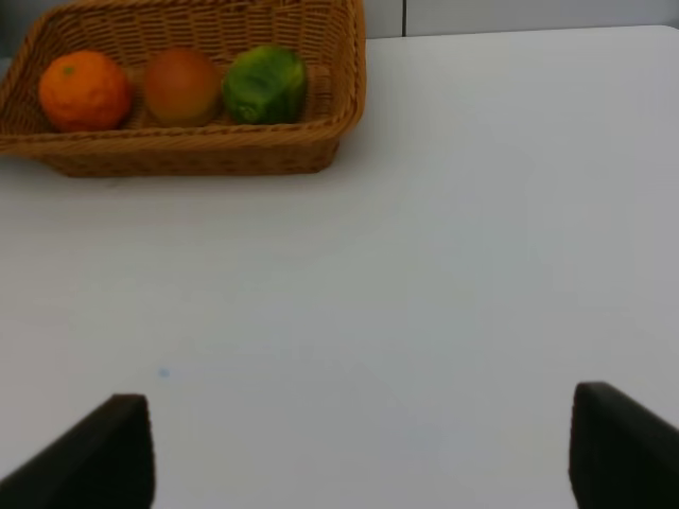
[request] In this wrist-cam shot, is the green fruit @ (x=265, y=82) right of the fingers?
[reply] No
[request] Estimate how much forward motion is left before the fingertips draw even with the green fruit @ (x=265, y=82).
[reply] Approximately 407 mm
